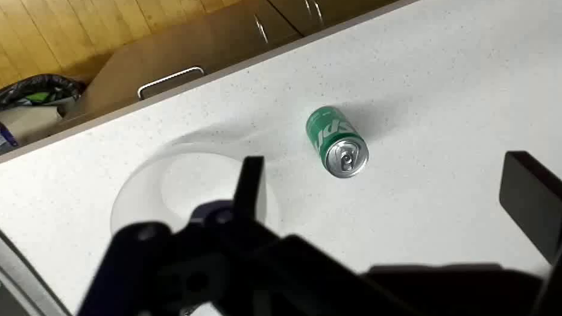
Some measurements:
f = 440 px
Prompt: What's the distance from my viewpoint to the plastic bowl? Roughly is fine. Tell me briefly.
Response: Depth: 0.60 m.

Prompt: What's the distance from my viewpoint to the upright green can? Roughly is fine. Tell me briefly.
Response: Depth: 0.51 m.

Prompt: Hey, how wide's the upright green can? Roughly is fine. Answer in a sentence.
Response: I'd put it at 0.06 m.

Prompt: What is the direct line distance between the plastic bowl at (185, 184) and the upright green can at (336, 140)? Roughly is fine. Tell me briefly.
Response: Close to 0.23 m.

